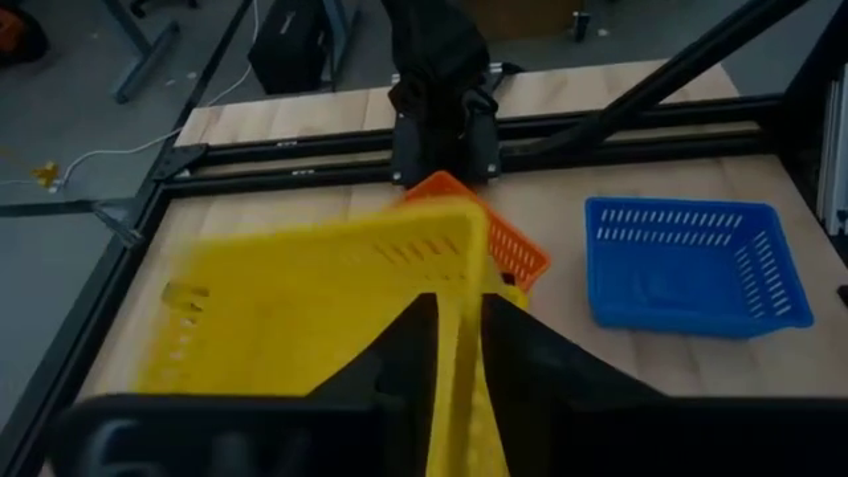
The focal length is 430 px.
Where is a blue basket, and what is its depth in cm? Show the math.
Pixel: (690, 269)
Opposite edges: (696, 333), (702, 202)
Apparent size = √((702 - 696)² + (333 - 202)²) = 131 px
True size ≈ 11.8 cm
Distance from the camera = focal length × true size / apparent size = 430 × 11.8 / 131 = 38.7 cm
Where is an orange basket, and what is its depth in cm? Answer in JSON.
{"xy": [522, 260], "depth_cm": 38.8}
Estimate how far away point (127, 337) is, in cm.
44.3
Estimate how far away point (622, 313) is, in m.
0.347
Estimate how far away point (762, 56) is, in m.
1.824
